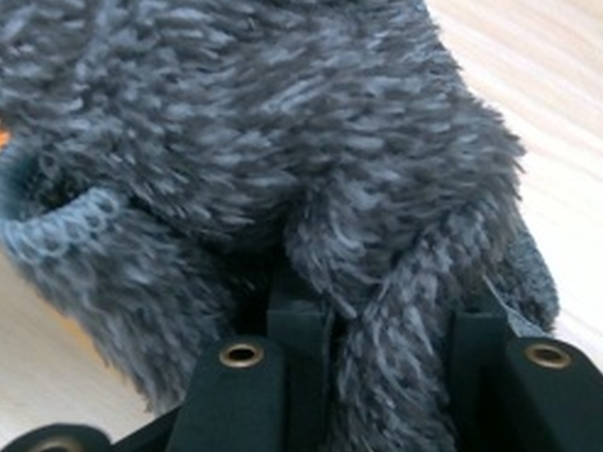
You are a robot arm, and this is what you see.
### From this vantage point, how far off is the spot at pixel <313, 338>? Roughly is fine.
3 in

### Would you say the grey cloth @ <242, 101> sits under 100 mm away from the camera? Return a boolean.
true

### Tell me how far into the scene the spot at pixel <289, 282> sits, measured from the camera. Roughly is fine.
3 in

